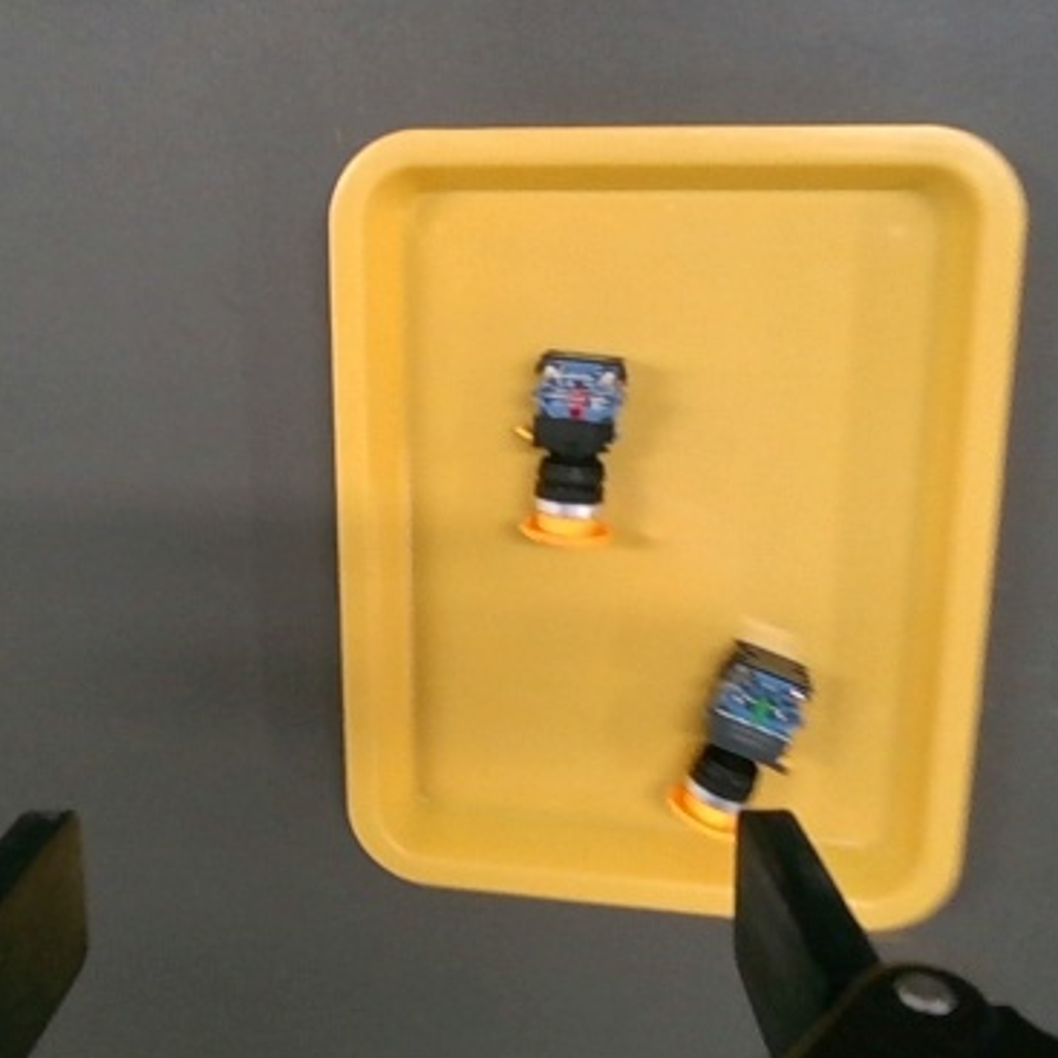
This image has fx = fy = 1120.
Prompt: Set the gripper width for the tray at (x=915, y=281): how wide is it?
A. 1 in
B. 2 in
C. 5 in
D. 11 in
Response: D

